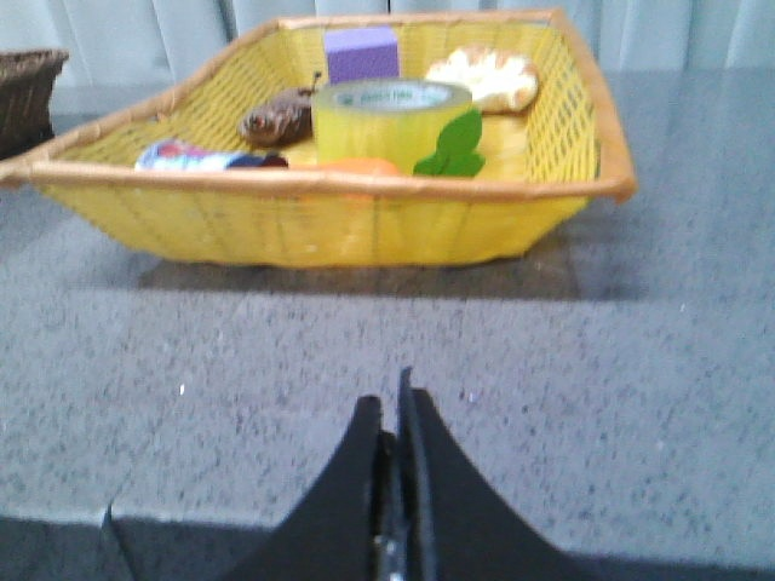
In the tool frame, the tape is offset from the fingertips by zero inches left, one inch up and eleven inches forward.
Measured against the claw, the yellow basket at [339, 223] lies left.
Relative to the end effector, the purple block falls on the left.
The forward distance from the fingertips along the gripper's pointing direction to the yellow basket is seven inches.
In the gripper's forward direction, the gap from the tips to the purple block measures seventeen inches.
